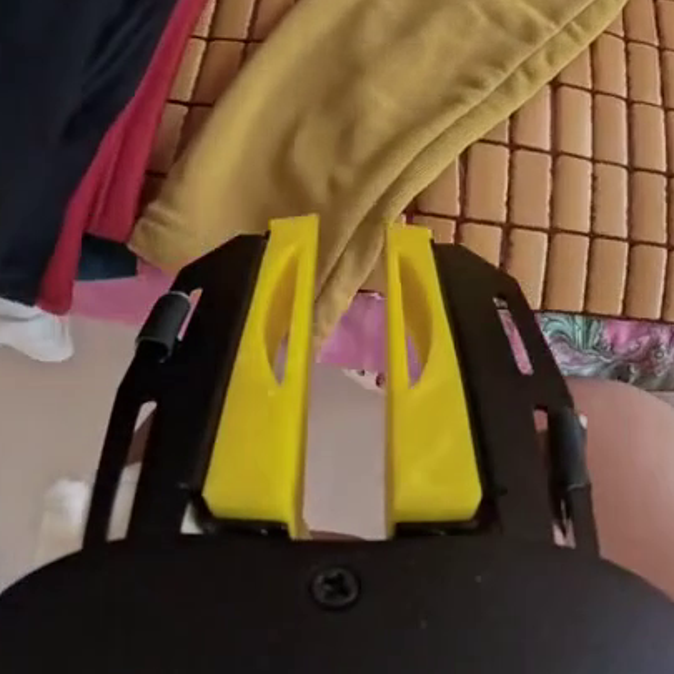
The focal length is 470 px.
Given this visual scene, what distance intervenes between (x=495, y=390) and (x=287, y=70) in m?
0.153

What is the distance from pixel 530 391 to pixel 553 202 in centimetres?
12.8

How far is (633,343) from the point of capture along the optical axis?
192 mm

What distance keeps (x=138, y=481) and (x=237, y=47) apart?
0.179m

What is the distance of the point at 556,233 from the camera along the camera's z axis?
0.177 metres

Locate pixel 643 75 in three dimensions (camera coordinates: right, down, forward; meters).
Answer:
(0.145, -0.114, 0.166)

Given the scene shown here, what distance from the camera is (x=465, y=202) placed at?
17.8cm

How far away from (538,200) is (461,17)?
0.277 feet

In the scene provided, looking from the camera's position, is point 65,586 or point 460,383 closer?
point 65,586

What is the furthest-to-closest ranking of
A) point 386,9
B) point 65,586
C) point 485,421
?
point 386,9 > point 485,421 > point 65,586

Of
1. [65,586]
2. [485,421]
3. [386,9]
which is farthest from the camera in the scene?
[386,9]

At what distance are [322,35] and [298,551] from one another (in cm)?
18.4

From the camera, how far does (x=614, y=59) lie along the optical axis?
166 mm

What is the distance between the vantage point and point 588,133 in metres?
0.171

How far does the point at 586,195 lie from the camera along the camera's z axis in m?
0.175

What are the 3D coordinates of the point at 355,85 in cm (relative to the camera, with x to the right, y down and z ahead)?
(0.7, -9.8, 16.6)

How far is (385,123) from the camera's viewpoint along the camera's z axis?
168 mm

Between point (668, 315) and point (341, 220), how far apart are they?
152 mm

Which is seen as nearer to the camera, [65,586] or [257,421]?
[65,586]

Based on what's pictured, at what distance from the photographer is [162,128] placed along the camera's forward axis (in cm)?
17.9

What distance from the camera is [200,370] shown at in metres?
0.082

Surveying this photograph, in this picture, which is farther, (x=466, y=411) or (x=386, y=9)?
(x=386, y=9)

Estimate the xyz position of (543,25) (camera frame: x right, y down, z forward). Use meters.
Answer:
(0.090, -0.128, 0.157)
